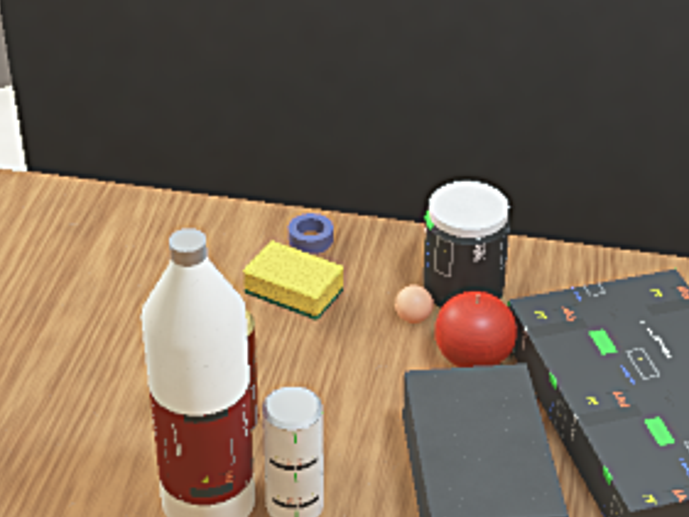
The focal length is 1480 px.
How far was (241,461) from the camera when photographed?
1319 mm

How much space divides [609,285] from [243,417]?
1.492ft

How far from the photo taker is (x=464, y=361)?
58.63 inches

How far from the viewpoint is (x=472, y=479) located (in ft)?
4.342

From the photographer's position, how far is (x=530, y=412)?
4.552ft

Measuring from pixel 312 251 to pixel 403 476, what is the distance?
34.7cm

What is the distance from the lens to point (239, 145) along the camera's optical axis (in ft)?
6.603

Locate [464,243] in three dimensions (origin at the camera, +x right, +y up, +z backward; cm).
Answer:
(12.3, 1.5, -152.6)

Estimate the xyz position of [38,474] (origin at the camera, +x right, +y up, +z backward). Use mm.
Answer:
(-295, -208, -1410)

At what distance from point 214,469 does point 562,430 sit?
1.158ft

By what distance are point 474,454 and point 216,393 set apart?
254 millimetres

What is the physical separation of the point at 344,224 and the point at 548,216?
0.378 m

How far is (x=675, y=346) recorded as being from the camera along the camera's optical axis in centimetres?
147.5

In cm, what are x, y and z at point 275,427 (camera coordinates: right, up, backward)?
(-6.0, -14.7, -128.2)

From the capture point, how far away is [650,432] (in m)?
1.384

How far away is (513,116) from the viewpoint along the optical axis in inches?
74.47

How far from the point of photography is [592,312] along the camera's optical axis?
1.513m
